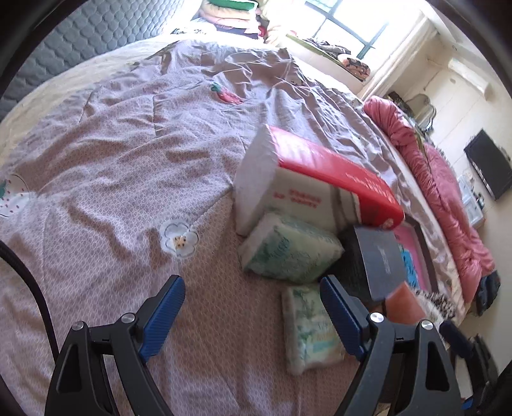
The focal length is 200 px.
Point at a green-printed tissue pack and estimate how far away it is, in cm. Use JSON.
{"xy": [288, 253], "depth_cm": 14.0}
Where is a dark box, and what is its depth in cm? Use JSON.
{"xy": [378, 259], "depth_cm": 15.2}
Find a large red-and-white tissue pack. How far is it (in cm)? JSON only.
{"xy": [320, 179], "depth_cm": 13.4}
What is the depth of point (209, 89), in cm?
28.3
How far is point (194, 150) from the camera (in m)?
0.198
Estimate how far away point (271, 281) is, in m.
0.164
